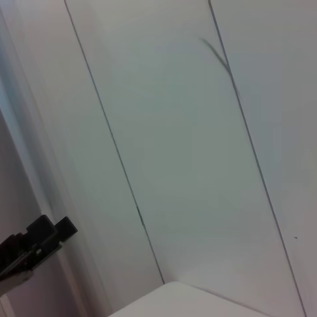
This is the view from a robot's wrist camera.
1. What's the distance to pixel 252,26 from the camera position?
A. 423 mm
B. 821 mm
C. 1595 mm
D. 3100 mm
A
2. 500 mm: is pixel 277,11 farther than that from the camera?
A. Yes
B. No
B
3. Do you think pixel 315,49 or pixel 275,163 is closer to the camera?
A. pixel 275,163
B. pixel 315,49
B
